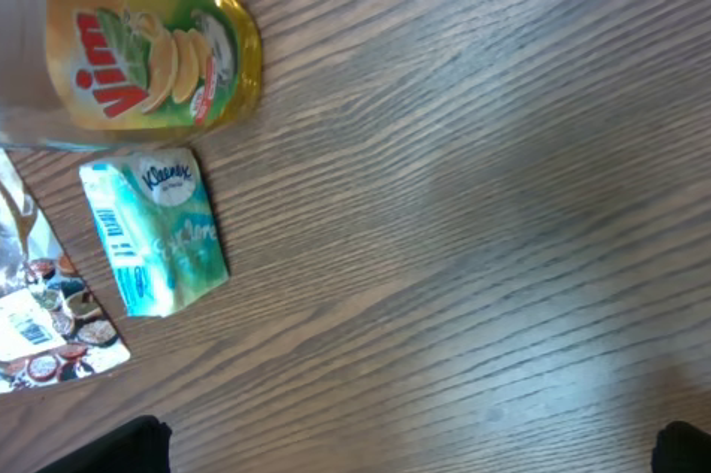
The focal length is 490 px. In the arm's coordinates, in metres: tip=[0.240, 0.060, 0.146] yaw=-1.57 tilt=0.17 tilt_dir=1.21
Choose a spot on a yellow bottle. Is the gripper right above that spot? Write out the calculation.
Yellow bottle: at (85, 73)
Spot straight below the gripper: (478, 224)
Error right in the picture ~ -0.112 m
Error up in the picture ~ 0.069 m
Picture right, in the arm's axes = (cos(yaw), sin(yaw)) = (cos(-1.57), sin(-1.57)) = (0.001, -1.000)
Picture up, in the arm's axes = (-sin(yaw), cos(yaw)) = (1.000, 0.001)
Move = error right * picture right + error up * picture up = -0.112 * (0.001, -1.000) + 0.069 * (1.000, 0.001) = (0.069, 0.112) m
New position = tip + move = (0.240, 0.060) + (0.069, 0.112) = (0.309, 0.172) m
Length of the move = sqrt(0.069**2 + 0.112**2) = 0.132 m
Lined up (within 0.02 m)? 0.132 >= 0.02, so no
